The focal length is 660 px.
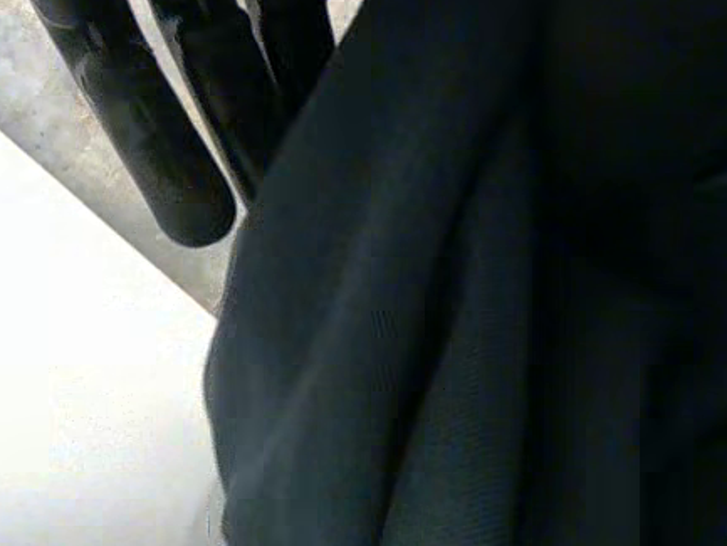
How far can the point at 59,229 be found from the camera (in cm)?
40.1

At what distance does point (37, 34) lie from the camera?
1.383ft

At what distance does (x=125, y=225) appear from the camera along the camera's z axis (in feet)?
1.442

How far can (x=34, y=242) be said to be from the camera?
0.391 m

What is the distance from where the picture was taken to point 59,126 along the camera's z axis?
43.0cm

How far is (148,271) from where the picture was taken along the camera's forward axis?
1.383ft

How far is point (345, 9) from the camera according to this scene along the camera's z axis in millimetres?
426

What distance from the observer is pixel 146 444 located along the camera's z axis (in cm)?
38.9

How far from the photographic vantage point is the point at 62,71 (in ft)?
1.395

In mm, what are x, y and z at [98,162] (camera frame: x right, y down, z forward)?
(-175, -74, 434)
